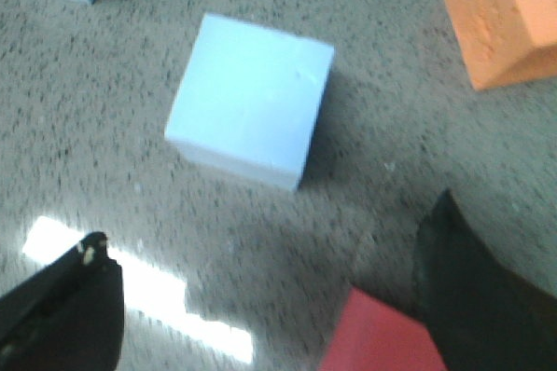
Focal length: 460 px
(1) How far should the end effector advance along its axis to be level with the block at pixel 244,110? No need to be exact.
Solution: Around 9 cm
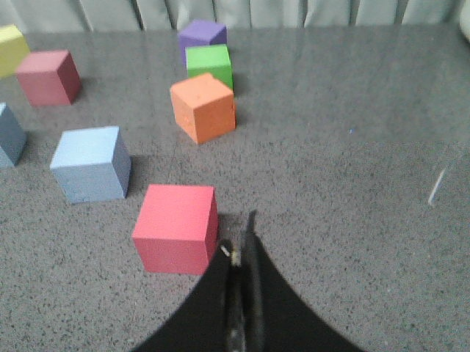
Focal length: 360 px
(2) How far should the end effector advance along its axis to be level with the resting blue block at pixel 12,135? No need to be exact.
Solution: Around 34 cm
